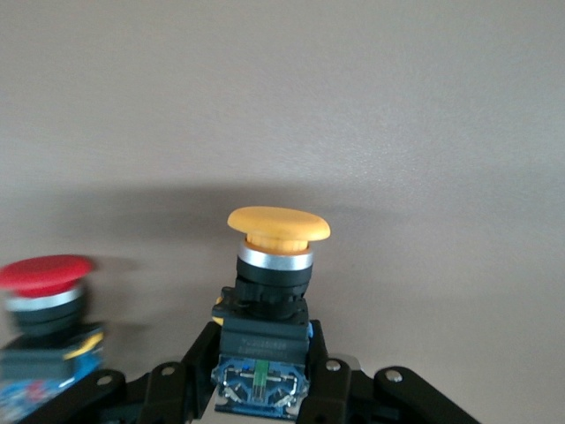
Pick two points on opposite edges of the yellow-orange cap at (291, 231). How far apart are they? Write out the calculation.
True span ≈ 3.8 cm
Edges: (233, 228), (329, 233)
Span in pixels = √((329 − 233)² + (233 − 228)²) = 96 px
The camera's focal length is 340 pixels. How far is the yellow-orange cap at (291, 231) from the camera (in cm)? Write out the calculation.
Depth = focal length × true span ÷ span in pixels = 340 × 3.8 ÷ 96 = 13.5 cm
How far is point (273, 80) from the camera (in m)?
0.18
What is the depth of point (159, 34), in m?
0.18
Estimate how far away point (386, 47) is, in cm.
18.1
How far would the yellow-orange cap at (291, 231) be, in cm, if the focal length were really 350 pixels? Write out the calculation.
Depth = focal length × true span ÷ span in pixels = 350 × 3.8 ÷ 96 = 13.9 cm
